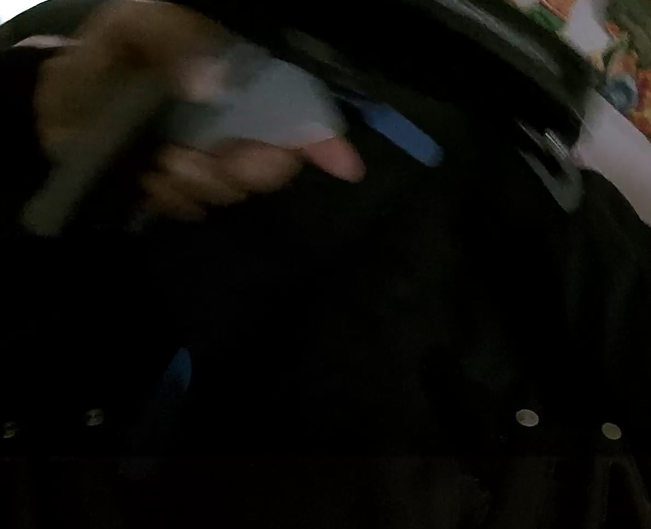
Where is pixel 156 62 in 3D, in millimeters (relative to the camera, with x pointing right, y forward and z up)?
(-49, 76, 59)

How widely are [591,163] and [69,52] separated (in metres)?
0.516

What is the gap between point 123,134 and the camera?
0.268 feet

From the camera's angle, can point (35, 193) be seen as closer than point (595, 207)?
Yes

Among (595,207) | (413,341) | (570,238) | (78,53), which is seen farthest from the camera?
(595,207)

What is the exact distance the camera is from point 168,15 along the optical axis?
0.070m

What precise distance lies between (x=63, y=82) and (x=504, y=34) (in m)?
0.125

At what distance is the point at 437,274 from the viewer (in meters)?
0.167

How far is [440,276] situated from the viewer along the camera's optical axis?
16.7 cm

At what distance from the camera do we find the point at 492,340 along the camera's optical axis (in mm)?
150

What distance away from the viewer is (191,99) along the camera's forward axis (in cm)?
8.5

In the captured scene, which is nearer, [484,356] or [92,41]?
[92,41]

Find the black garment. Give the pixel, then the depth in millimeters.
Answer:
(370,285), 158 millimeters

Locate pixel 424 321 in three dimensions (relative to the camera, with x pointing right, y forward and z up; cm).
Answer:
(4.6, 15.0, -2.6)

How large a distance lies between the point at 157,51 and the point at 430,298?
0.500ft

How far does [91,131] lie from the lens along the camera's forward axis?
0.078m

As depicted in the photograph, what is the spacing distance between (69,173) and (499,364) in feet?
0.635

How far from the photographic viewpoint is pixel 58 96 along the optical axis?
7.0cm
